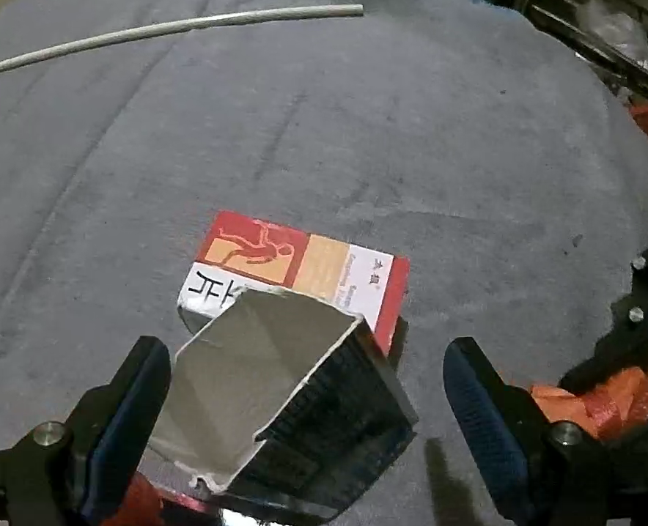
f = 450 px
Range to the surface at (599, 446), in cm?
7.2cm.
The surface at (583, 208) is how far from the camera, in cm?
24.1cm.
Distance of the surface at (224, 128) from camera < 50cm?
Yep.
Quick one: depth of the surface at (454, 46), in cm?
30.5cm.
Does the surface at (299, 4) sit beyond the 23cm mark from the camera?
Yep.
